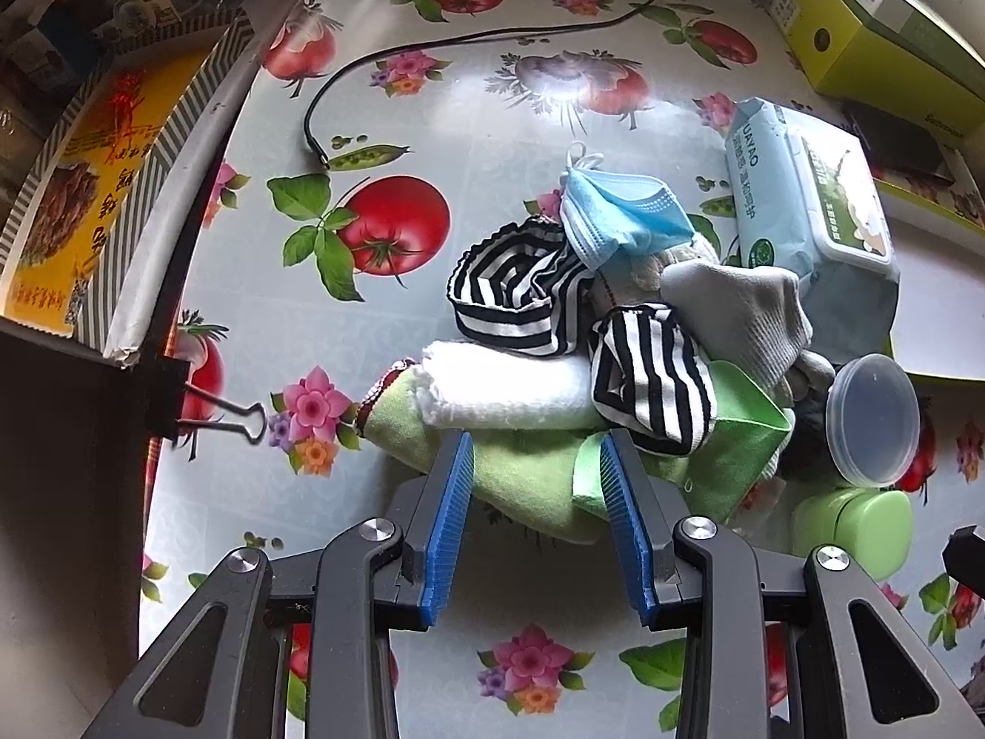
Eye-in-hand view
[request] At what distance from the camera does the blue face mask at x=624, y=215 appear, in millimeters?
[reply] 202 millimeters
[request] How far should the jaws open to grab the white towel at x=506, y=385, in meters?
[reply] 0.031 meters
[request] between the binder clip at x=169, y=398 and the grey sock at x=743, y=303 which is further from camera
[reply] the binder clip
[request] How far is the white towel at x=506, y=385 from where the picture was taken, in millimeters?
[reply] 178 millimeters
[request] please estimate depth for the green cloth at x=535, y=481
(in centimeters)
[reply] 17.3 centimeters
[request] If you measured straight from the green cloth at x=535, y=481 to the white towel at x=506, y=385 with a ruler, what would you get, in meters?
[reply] 0.040 meters
